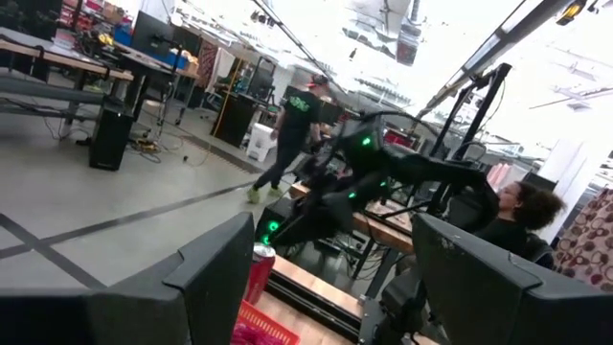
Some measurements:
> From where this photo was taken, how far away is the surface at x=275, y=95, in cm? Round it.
Approximately 562 cm
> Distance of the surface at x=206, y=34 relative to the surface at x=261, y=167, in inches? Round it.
Approximately 100 in
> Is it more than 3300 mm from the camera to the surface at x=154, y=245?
No
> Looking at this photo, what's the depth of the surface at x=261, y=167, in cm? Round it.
Approximately 541 cm
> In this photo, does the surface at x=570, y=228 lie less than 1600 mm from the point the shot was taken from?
No
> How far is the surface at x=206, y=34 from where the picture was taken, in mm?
Approximately 5460 mm
